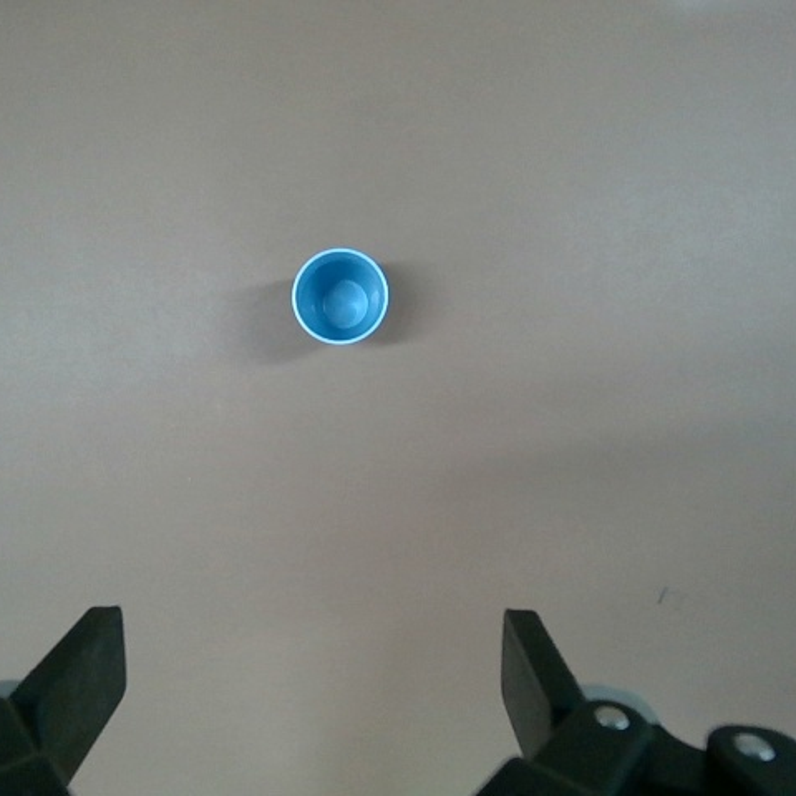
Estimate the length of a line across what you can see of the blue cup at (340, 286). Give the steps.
Actual size ≈ 8.6 cm
Opposite edges: (340, 249), (340, 344)
Size in pixels = 344 - 249 = 95 px
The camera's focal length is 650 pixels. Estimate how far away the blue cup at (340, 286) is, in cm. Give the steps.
Depth = focal length × actual size / size in pixels = 650 × 8.6 / 95 = 58.8 cm
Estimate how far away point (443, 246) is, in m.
0.62
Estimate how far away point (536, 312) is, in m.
0.63
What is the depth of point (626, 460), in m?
0.64
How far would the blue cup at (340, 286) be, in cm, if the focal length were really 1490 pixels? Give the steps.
Depth = focal length × actual size / size in pixels = 1490 × 8.6 / 95 = 134.9 cm
